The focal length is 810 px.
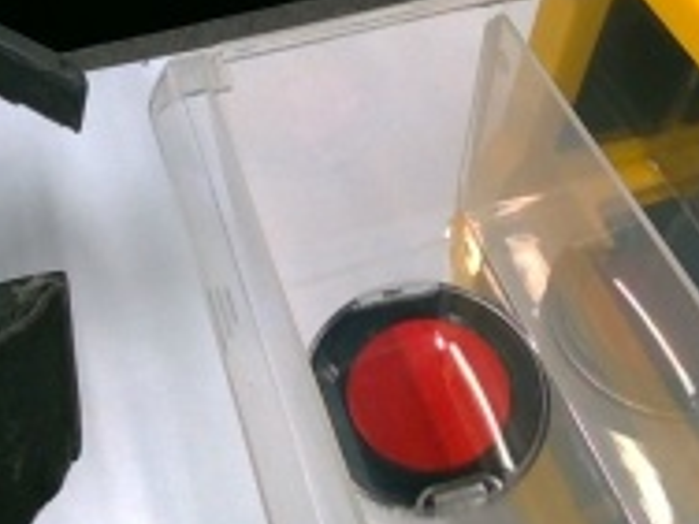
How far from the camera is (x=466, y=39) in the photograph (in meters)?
0.188

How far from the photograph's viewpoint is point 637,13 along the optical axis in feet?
0.659

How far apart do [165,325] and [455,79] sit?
0.668 ft

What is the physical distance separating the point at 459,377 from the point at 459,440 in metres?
0.016

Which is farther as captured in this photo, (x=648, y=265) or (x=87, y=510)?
(x=87, y=510)

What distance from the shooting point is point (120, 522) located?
12.14 inches

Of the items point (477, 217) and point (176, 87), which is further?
point (477, 217)

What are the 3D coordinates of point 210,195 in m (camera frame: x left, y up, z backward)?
(0.026, 0.012, -0.151)

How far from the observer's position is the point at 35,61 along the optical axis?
0.269 m

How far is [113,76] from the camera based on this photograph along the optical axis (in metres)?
0.440

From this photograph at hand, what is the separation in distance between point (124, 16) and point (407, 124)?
33.81 inches

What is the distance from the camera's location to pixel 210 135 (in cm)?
15.8

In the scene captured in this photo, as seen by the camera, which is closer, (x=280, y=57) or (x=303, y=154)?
(x=280, y=57)

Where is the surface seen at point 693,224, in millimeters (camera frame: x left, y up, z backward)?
(-109, 12, -249)

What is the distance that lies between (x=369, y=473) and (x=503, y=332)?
5.1 cm

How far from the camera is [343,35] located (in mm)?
174

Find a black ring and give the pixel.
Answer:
[433, 395]

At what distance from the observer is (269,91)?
179 millimetres
